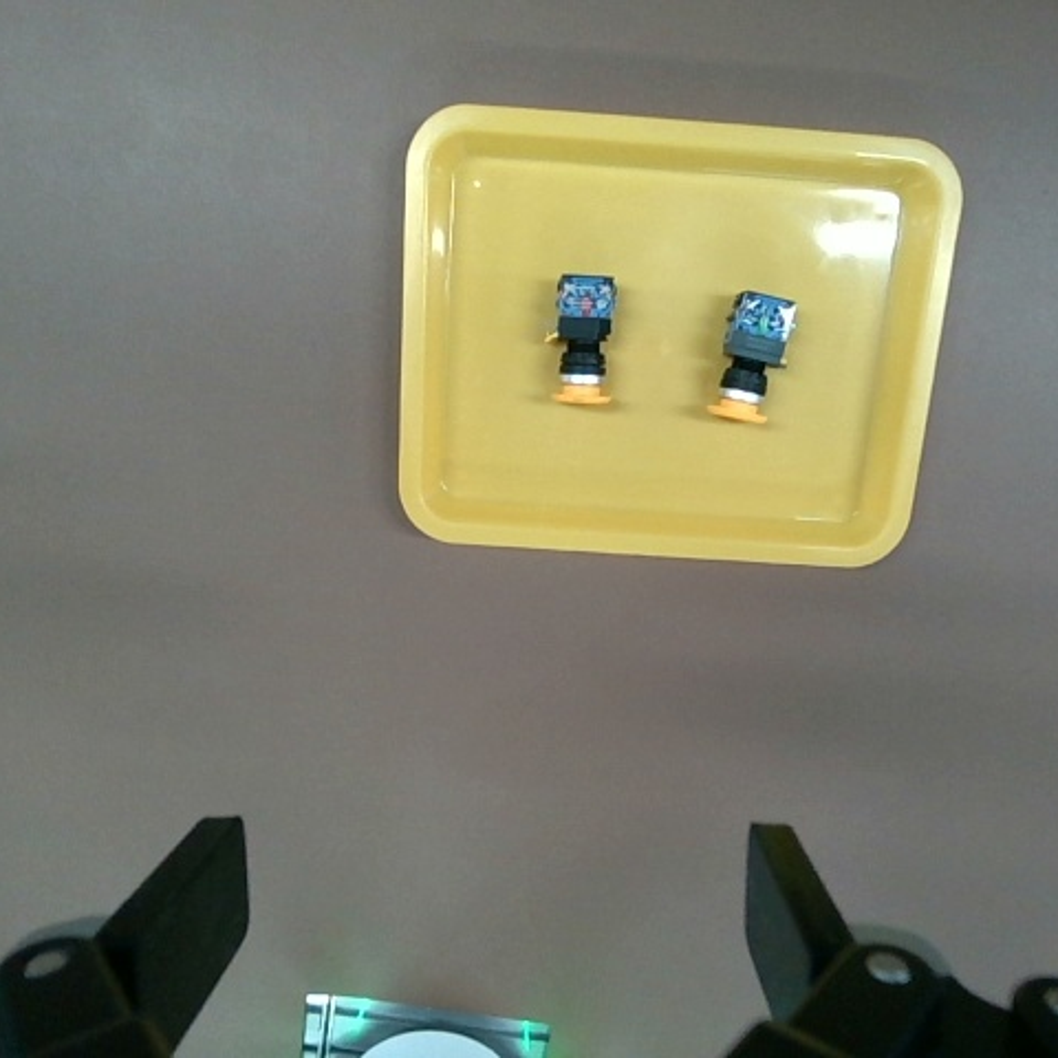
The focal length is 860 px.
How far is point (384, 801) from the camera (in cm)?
63.1
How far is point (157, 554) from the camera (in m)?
0.586
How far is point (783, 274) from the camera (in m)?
0.543
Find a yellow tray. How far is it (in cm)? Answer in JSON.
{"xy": [644, 532], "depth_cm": 56.2}
